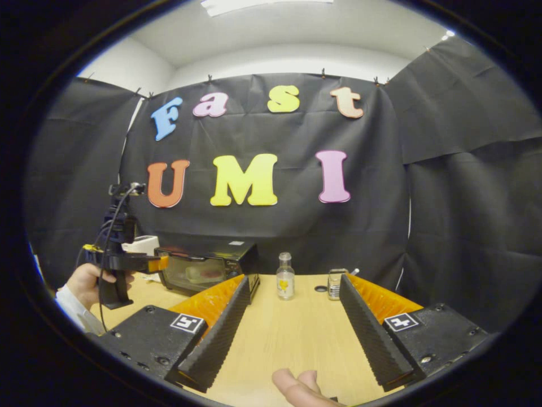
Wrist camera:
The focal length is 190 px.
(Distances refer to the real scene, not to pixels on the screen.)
How far off is the point at (366, 260) from the point at (218, 107)?

about 1366 millimetres

Find the distance between the point at (366, 260) and the camera.

about 851 millimetres

Estimate the true distance between the point at (200, 155) and the point at (394, 118).

about 1243 millimetres

Tell me the distance between the point at (210, 114) and the point at (363, 237).

about 1229 millimetres

Find the depth of the point at (218, 107).

about 978 millimetres

Give me the range from the camera to the point at (200, 155).

about 963 millimetres

